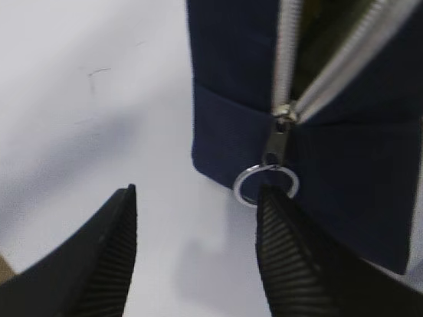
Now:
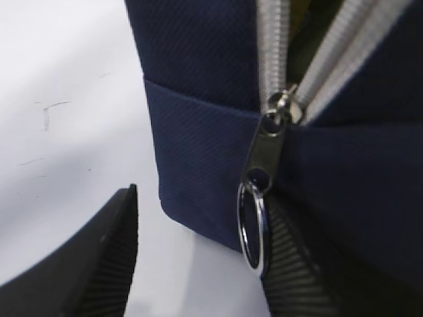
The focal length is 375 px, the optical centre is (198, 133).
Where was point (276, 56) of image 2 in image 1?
[283, 82]
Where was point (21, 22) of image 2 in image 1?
out of view
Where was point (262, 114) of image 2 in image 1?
[272, 116]
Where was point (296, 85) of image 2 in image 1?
[295, 101]
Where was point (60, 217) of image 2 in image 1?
[111, 166]
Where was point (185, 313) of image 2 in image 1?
[209, 239]
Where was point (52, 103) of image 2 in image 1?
[95, 69]
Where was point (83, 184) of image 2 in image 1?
[128, 141]
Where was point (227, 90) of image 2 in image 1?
[250, 97]
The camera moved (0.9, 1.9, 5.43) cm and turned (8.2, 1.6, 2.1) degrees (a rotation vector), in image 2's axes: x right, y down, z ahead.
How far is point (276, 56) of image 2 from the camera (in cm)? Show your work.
In image 1: (283, 82)
Lens distortion: small
Corrected for the turn = (283, 82) rotated by (-8.2, -1.6, -2.1) degrees = (270, 133)
Parallax in y = 133 - 56 = 77 px
Pixels from centre = 133 - 133 = 0 px
Depth = (focal length * move down - pixels from centre * move ahead) / parallax = (375 * 1.9 - 0 * 5.43) / 77 = (712.5 - 0) / 77 = 712.5 / 77 = 9.3 cm
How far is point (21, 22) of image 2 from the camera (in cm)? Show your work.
In image 1: out of view, so can't triangulate
Estimated depth ≈ 45.0 cm
